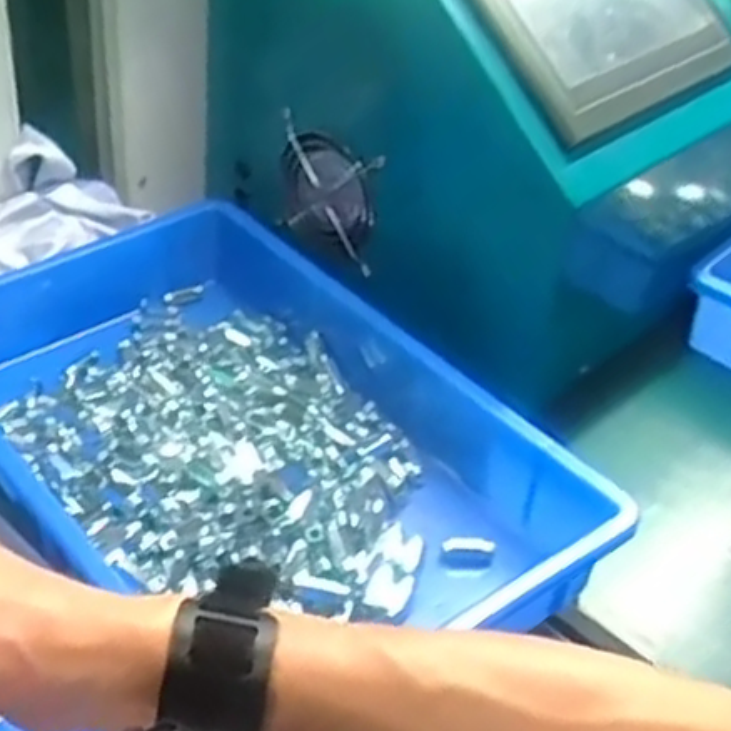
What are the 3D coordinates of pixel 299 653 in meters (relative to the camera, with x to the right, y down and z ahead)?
(-0.023, 0.098, 0.369)

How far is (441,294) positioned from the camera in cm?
66.8

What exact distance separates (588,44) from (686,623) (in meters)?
0.314

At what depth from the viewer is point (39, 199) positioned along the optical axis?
0.707m

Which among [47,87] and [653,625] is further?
[47,87]

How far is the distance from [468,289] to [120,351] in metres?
0.220

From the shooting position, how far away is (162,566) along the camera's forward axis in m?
0.528

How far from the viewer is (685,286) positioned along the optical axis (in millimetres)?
733

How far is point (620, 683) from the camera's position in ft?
1.213

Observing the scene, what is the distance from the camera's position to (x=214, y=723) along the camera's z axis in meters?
0.359

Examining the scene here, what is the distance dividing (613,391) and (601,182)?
0.509 ft

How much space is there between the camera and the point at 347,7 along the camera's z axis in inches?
24.53

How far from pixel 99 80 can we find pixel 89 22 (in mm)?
40

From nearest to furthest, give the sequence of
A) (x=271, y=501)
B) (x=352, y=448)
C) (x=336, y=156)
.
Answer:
(x=271, y=501)
(x=352, y=448)
(x=336, y=156)

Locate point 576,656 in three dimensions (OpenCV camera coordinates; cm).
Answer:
(7.2, 10.0, 37.9)

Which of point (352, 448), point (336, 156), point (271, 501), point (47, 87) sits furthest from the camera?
point (47, 87)

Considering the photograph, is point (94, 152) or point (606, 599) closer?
point (606, 599)

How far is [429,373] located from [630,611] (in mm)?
163

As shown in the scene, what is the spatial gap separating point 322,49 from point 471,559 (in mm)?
317

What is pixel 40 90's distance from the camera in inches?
29.71

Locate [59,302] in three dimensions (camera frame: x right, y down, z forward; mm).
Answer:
(-198, -40, 681)

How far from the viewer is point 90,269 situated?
2.249 feet

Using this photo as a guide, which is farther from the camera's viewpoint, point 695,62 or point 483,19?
point 695,62
